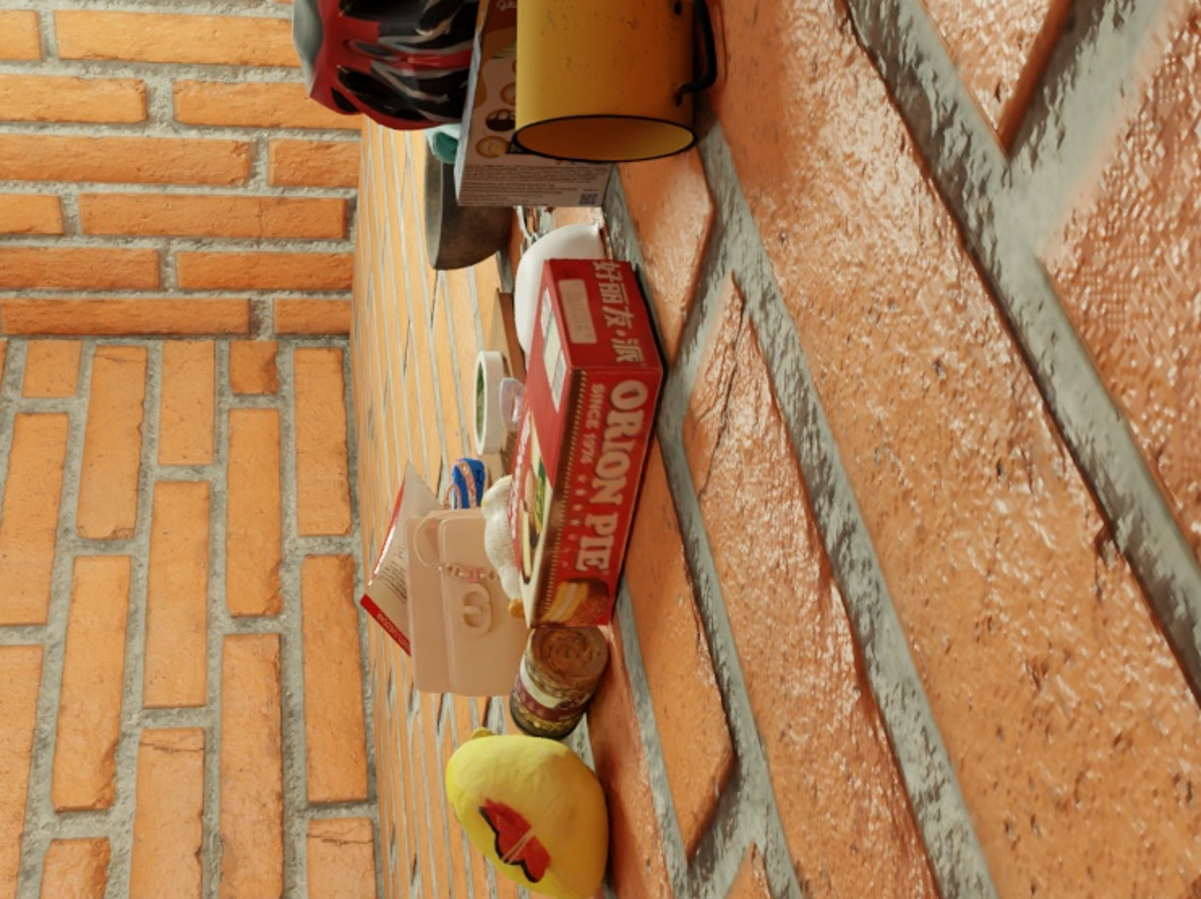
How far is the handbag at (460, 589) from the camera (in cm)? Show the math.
Edges: (469, 507), (469, 696)
True size ≈ 16.6 cm
Apparent size = 696 - 507 = 189 px
Focal length ≈ 1490 px
Depth = focal length × true size / apparent size = 1490 × 16.6 / 189 = 130.9 cm
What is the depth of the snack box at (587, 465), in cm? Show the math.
Edges: (611, 259), (557, 624)
True size ≈ 24.3 cm
Apparent size = √((611 - 557)² + (624 - 259)²) = 369 px
Depth = focal length × true size / apparent size = 1490 × 24.3 / 369 = 98.1 cm
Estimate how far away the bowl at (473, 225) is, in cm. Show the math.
Edges: (433, 133), (433, 267)
True size ≈ 13.0 cm
Apparent size = 267 - 133 = 134 px
Depth = focal length × true size / apparent size = 1490 × 13.0 / 134 = 144.6 cm
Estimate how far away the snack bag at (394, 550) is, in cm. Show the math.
Edges: (417, 472), (384, 630)
True size ≈ 14.5 cm
Apparent size = √((417 - 384)² + (630 - 472)²) = 161 px
Depth = focal length × true size / apparent size = 1490 × 14.5 / 161 = 134.2 cm
